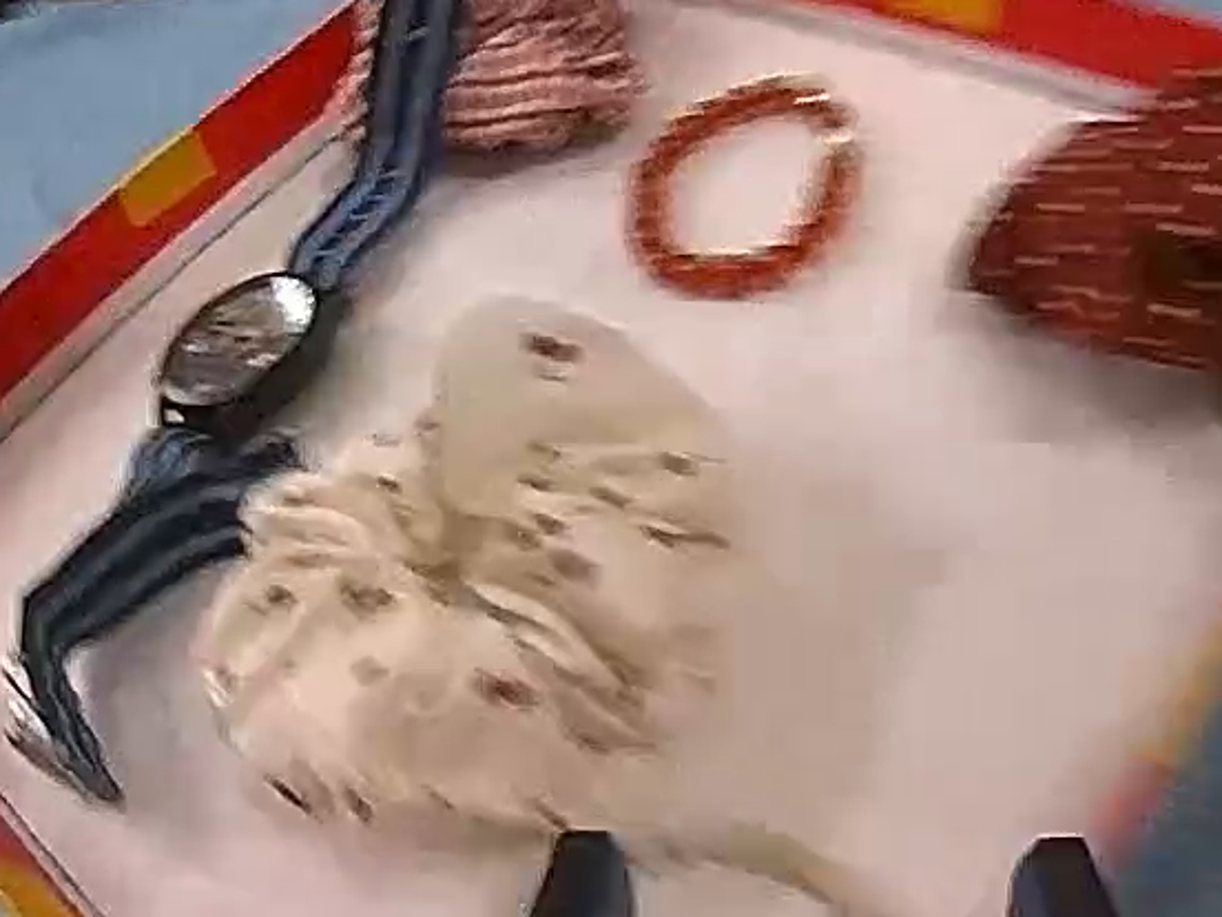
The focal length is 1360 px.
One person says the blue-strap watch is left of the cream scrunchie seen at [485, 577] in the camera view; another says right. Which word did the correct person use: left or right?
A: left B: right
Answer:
A
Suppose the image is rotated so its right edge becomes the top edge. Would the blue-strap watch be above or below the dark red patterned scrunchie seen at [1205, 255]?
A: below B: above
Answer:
A
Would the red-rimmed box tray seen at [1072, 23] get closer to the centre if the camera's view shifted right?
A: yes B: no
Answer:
A
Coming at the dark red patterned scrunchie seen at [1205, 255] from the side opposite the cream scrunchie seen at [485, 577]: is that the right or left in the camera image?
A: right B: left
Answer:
A
